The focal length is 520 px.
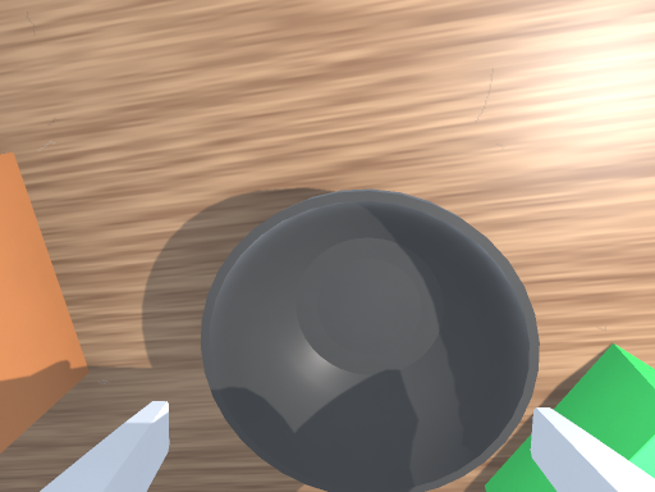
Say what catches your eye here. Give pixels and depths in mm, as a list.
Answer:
- bowl [370, 344]: 212 mm
- block [601, 411]: 188 mm

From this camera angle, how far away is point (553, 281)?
20.0 cm

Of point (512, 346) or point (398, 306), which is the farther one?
point (398, 306)

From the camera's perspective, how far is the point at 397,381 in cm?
21.1

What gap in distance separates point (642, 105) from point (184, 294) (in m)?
0.189

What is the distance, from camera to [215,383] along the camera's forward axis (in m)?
0.177

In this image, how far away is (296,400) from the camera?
20.5 centimetres

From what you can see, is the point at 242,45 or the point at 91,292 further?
the point at 91,292

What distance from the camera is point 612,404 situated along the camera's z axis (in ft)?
0.609

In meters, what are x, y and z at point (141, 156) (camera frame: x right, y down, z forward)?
(-0.074, -0.035, 0.206)

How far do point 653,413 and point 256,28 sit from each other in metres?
0.188

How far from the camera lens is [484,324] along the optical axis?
18.9cm

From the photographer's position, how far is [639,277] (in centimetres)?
19.6

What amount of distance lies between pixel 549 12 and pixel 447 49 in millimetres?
35

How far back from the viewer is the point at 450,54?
182 mm

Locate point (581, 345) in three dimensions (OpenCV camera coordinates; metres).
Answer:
(0.101, 0.040, 0.206)

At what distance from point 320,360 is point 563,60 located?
145 millimetres

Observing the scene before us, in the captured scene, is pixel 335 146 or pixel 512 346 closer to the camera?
pixel 512 346
